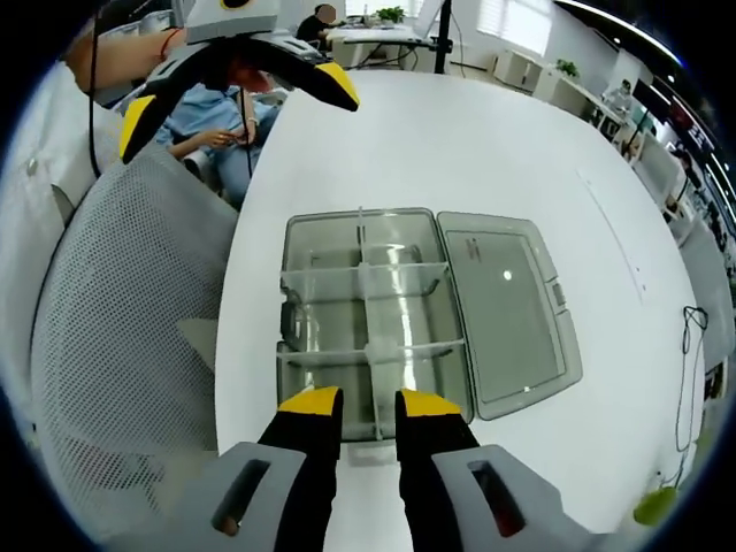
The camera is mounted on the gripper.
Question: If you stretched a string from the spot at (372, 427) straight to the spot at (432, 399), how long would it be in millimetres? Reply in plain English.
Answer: The spot at (372, 427) and the spot at (432, 399) are 88 millimeters apart.

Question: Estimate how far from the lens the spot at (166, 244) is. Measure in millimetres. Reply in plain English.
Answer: The z-distance from the camera to the spot at (166, 244) is 175 millimeters.

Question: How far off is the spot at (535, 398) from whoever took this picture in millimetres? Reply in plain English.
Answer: Seen from the camera, the spot at (535, 398) lies at a depth of 131 millimeters.

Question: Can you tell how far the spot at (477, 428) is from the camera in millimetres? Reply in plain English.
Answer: From the lens, the spot at (477, 428) is about 152 millimeters away.

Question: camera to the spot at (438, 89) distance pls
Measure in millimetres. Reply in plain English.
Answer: Measured from the camera, the spot at (438, 89) is 432 millimeters away.

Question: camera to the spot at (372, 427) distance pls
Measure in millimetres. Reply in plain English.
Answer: The depth of the spot at (372, 427) is 154 millimeters.

